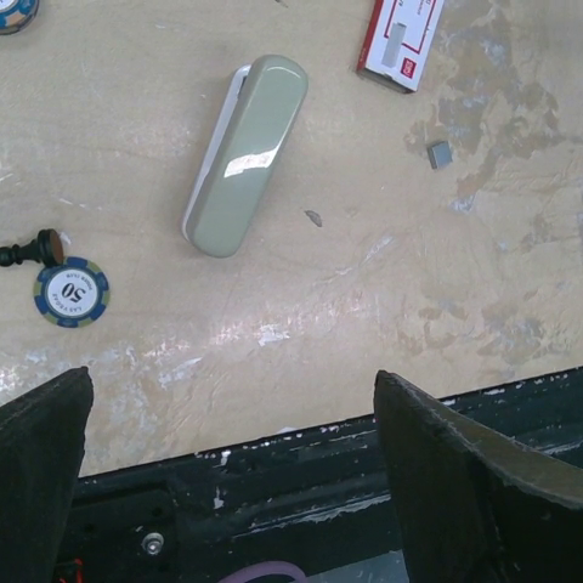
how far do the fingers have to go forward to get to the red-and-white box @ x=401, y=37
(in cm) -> Around 23.8 cm forward.
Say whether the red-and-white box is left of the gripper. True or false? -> False
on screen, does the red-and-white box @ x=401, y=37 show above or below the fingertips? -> In the picture, the red-and-white box @ x=401, y=37 is above the fingertips.
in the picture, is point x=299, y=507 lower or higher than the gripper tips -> Point x=299, y=507 is lower in the picture.
